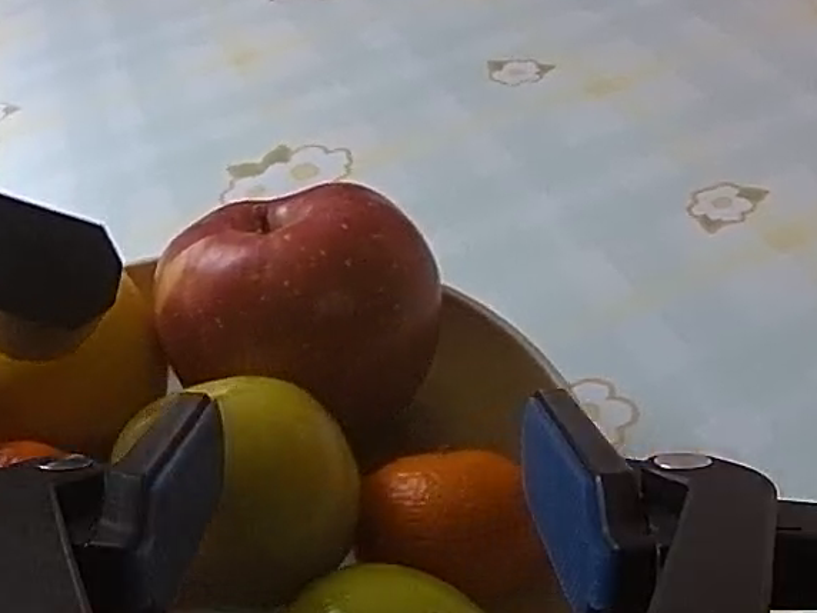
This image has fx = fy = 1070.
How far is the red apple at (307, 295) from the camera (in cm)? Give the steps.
Real size ~ 6.3 cm
Edge pixels: (165, 250), (436, 336)
Apparent size = sqrt((436 - 165)**2 + (336 - 250)**2) = 284 px
Distance = focal length * real size / apparent size = 1070 * 6.3 / 284 = 23.7 cm
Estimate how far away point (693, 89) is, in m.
0.371
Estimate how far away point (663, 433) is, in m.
0.242
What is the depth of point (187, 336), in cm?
22.5
